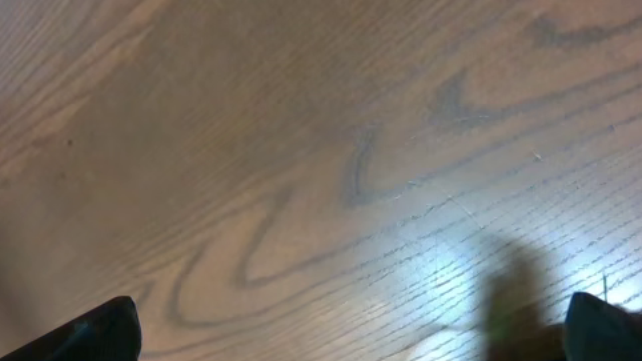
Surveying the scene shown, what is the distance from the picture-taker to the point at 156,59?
381 millimetres

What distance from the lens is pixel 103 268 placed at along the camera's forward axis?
0.468 metres

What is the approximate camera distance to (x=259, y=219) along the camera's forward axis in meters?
0.374

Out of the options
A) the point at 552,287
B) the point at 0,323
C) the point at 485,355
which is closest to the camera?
the point at 552,287

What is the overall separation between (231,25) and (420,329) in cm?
28.1

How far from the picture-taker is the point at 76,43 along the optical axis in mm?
414

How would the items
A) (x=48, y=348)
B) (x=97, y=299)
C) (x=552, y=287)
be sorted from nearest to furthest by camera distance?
(x=48, y=348), (x=552, y=287), (x=97, y=299)

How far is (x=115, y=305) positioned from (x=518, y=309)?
0.939 ft

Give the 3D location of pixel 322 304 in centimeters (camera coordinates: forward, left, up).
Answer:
(36.6, -0.2, -10.4)

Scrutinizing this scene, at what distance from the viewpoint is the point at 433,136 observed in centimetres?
29.8

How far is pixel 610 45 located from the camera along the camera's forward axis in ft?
0.799

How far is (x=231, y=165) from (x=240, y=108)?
0.050 metres

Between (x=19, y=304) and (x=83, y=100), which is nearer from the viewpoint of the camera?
(x=83, y=100)

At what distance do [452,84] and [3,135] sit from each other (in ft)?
1.563

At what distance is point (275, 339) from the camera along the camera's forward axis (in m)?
0.395

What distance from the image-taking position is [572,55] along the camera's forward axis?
0.829ft

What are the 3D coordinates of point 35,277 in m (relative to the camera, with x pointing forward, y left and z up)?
(0.518, 0.328, -0.112)

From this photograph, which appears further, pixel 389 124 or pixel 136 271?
pixel 136 271

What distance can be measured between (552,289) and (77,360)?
0.967ft

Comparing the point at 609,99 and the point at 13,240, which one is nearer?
the point at 609,99

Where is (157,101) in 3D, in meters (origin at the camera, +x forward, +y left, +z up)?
(0.391, 0.144, 0.070)

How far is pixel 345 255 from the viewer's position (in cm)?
34.8

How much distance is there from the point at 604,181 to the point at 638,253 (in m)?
0.051
